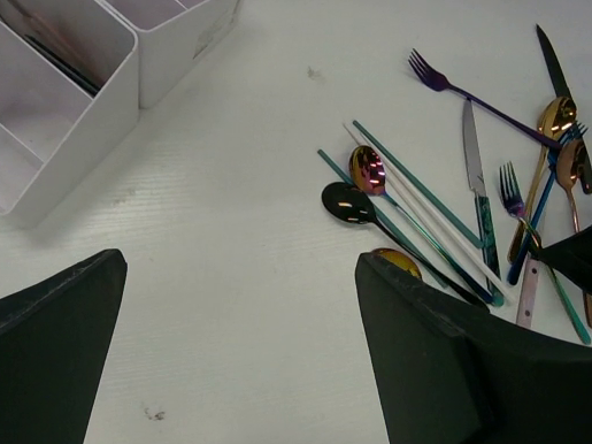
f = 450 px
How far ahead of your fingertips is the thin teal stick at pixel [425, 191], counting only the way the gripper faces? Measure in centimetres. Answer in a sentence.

In the pointing direction, the distance still to close between the jaws and the thin teal stick at pixel [425, 191] is 22.7 centimetres.

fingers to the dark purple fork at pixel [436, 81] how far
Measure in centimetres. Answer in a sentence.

Measured from the fingertips, the dark purple fork at pixel [436, 81] is 43.2 centimetres away.

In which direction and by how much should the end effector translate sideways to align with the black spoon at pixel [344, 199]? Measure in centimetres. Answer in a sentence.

For the fingers to line up with the black spoon at pixel [344, 199], the hand should shift 8.8 centimetres right.

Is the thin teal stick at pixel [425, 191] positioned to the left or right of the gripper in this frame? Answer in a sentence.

Relative to my fingers, the thin teal stick at pixel [425, 191] is on my right.

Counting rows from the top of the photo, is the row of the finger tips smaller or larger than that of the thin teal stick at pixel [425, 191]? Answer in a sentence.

The row number is larger for the finger tips.

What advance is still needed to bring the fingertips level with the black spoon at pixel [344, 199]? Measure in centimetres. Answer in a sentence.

To be level with the black spoon at pixel [344, 199], the gripper must still advance 20.0 centimetres.

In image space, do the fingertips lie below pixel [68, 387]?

No.

